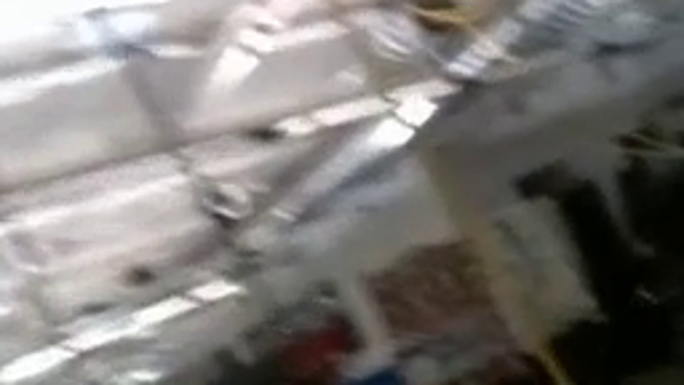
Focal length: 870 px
> How far away from the viewer does pixel (172,244) sit (feet)? Digits only.
11.8
> How far away from the viewer does pixel (671,167) sit (feet)? Digits only.
13.7
> How far away from the viewer does pixel (607,156) sit (feet)? Digits only.
13.9
> How far away from the viewer does pixel (639,167) sit (feet)? Digits only.
13.8
